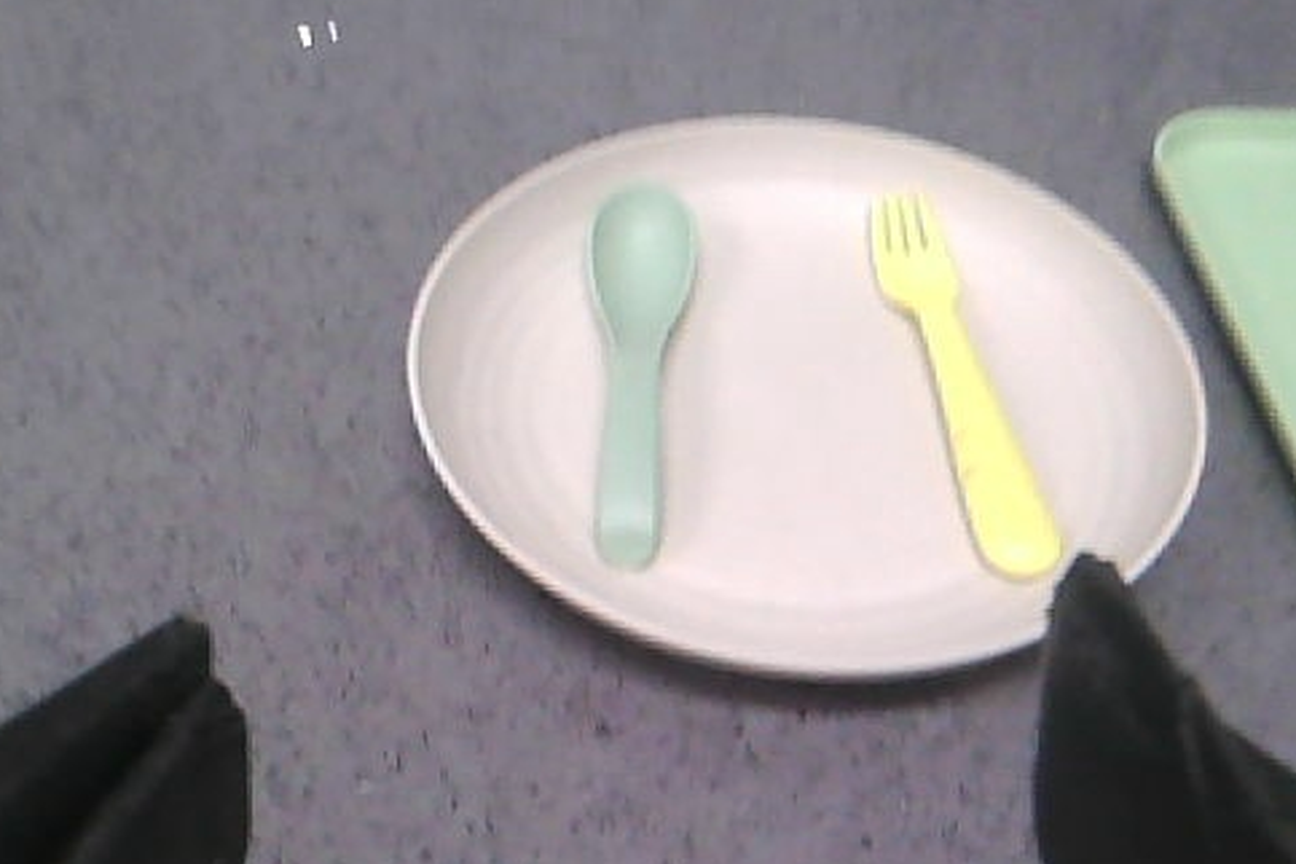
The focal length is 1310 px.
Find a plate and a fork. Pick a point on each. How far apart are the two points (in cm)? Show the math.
Plate: at (819, 559), depth ≈ 36.0 cm
Fork: at (1010, 521), depth ≈ 35.7 cm
Difference across the image ≈ 5.2 cm
Depth difference = 36.0 − 35.7 = 0.3 cm
Distance = √(difference across the image² + depth difference²) = √(5.2² + 0.3²) = 5.2 cm
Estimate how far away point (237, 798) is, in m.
0.103
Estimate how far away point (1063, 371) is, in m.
0.405
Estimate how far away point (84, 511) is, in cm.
36.1
